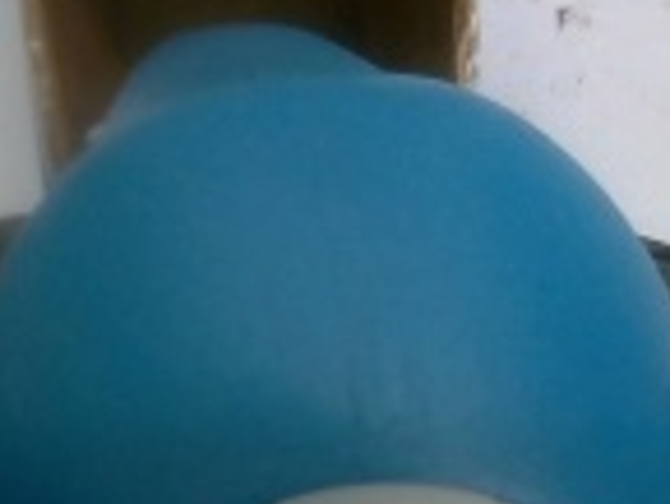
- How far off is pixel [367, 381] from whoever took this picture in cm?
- 6.6 cm.
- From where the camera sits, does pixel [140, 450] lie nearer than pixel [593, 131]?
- Yes.
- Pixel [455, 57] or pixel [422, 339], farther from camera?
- Pixel [455, 57].
